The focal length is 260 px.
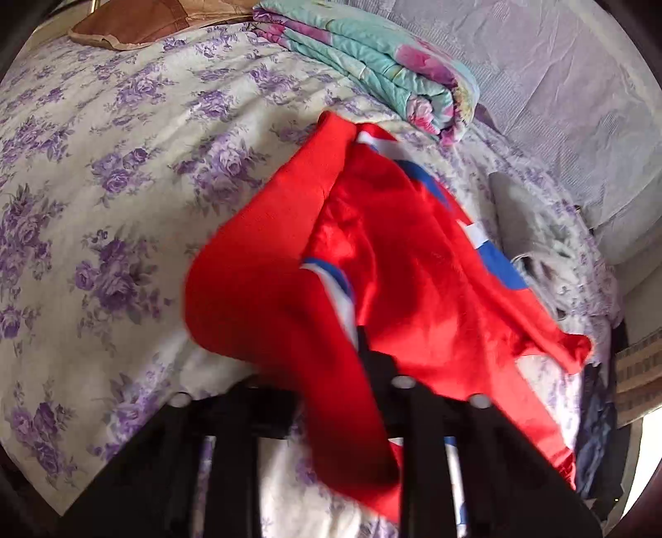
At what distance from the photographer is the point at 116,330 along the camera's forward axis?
0.084m

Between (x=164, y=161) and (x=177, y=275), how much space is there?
0.285 ft

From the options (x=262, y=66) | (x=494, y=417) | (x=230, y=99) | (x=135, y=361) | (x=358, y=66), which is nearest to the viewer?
(x=494, y=417)

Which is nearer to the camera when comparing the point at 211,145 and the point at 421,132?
the point at 211,145

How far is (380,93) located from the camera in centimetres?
31.2

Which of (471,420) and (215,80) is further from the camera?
(215,80)

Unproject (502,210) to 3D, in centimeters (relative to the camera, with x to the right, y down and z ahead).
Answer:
(27.0, -9.6, 32.3)

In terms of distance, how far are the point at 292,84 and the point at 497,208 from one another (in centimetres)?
34.9

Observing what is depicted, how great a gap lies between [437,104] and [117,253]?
41.0cm

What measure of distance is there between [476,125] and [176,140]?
2.383 ft

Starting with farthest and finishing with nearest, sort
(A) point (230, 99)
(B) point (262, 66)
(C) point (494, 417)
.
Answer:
(B) point (262, 66)
(A) point (230, 99)
(C) point (494, 417)

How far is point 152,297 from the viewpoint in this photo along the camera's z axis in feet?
0.327

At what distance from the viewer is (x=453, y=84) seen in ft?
0.857

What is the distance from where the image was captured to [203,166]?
145mm

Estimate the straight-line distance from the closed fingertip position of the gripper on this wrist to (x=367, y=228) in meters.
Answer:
0.068

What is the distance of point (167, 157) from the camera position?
13.5 centimetres

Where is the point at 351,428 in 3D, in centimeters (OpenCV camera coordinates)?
(0.7, 5.0, 6.9)

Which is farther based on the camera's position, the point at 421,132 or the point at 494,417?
the point at 421,132

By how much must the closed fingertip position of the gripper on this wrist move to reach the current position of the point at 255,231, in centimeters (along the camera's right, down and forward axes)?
(-3.4, -5.4, -1.4)

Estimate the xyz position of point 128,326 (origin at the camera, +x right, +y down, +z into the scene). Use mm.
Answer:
(-92, 25, 88)

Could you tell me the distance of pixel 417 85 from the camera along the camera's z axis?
11.25 inches

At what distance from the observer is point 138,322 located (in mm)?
92

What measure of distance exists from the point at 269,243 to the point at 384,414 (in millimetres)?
87

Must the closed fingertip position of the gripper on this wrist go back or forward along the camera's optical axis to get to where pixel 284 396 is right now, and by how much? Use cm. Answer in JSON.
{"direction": "back", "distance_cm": 5.4}

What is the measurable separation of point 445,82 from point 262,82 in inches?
10.13

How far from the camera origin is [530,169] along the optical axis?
498 mm

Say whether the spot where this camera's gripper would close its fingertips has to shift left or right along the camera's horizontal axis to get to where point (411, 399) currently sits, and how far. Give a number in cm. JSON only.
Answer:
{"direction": "right", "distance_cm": 2.6}
